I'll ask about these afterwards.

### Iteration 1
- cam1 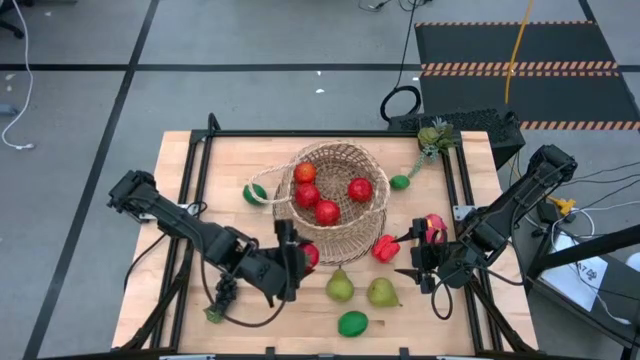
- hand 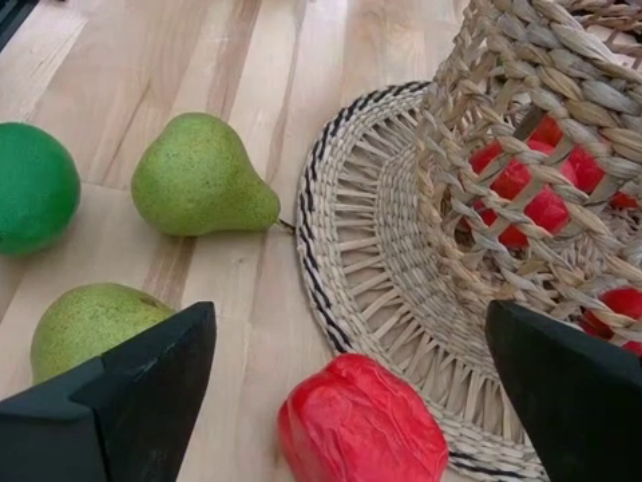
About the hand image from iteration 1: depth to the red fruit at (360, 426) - 7.9 inches

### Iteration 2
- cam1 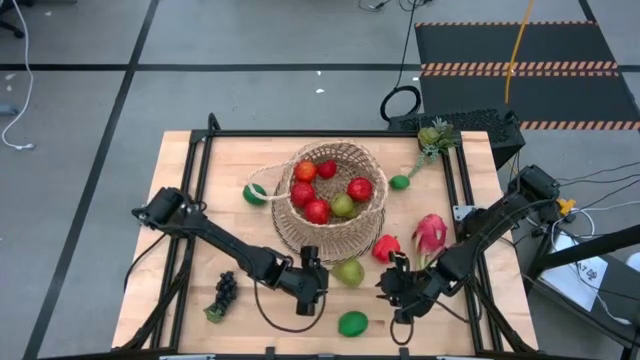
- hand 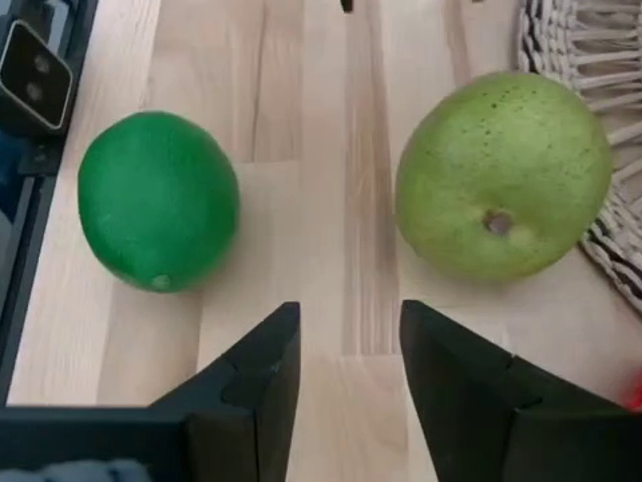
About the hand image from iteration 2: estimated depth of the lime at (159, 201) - 6.3 inches
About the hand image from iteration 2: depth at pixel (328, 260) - 8.2 inches
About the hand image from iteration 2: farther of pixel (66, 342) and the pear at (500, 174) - Pixel (66, 342)
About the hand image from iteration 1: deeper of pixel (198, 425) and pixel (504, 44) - Pixel (198, 425)
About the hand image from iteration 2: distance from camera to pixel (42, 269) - 8.5 inches
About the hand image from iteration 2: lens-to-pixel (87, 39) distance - 10.5 inches
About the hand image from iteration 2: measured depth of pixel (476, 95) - 6.0 inches
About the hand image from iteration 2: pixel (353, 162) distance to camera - 8.9 inches
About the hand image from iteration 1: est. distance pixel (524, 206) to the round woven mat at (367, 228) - 5.8 inches
